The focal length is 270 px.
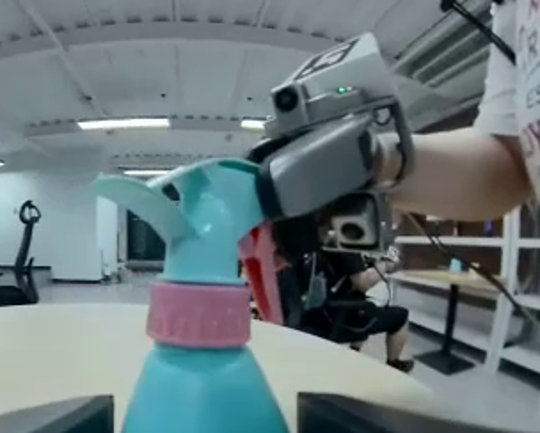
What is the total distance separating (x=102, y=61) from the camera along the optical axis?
237.7cm

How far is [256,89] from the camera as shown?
3444 millimetres

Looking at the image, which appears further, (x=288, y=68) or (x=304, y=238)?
(x=288, y=68)

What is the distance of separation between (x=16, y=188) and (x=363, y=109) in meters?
5.959

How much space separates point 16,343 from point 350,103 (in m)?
0.552

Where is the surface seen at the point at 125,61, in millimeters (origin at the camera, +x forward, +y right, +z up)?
(2472, -1442, 1749)

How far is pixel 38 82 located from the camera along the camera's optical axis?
7.733 feet

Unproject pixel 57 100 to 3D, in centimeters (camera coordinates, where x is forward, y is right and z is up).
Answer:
(284.0, -273.4, 173.2)

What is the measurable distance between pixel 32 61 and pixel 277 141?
135.07 inches

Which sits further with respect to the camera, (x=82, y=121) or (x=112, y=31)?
(x=82, y=121)

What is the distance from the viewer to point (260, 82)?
328.7 cm

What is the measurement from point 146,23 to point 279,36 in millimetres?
1181

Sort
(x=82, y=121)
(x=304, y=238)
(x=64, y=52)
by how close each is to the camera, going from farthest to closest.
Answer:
(x=82, y=121)
(x=64, y=52)
(x=304, y=238)

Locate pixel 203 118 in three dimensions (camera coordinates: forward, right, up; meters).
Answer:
(4.103, -0.990, 1.582)

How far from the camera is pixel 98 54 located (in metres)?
2.254

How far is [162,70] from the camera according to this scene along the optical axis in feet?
9.109

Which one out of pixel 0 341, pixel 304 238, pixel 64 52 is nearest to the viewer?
pixel 304 238

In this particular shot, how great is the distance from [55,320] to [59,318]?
0.042 feet

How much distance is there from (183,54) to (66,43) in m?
1.159

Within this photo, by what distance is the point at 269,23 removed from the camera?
229.2 cm

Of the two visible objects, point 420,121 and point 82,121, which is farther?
point 420,121

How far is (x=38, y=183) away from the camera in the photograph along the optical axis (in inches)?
151.99

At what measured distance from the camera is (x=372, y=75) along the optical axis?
0.182 meters
